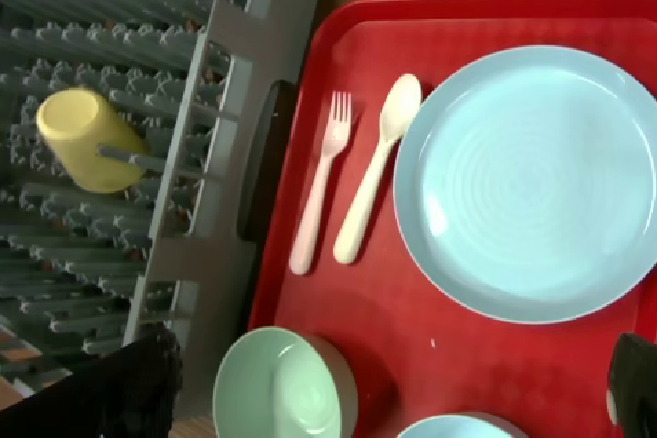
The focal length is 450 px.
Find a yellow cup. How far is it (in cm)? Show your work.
Pixel: (79, 123)
Edge pixels: (62, 163), (119, 118)
Size in the image = sqrt((119 - 62)^2 + (163 - 118)^2) = 73 px
True size: about 6.4 cm
Distance = focal length * true size / size in the image = 450 * 6.4 / 73 = 39.5 cm
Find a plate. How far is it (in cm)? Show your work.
Pixel: (539, 176)
Edge pixels: (538, 47), (538, 322)
Size in the image = 322 - 47 = 275 px
True size: about 18.2 cm
Distance = focal length * true size / size in the image = 450 * 18.2 / 275 = 29.8 cm
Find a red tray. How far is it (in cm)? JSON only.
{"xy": [441, 361], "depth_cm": 31.9}
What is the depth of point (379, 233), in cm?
35.5
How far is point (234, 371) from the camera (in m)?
0.349
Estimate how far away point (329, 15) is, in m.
0.391
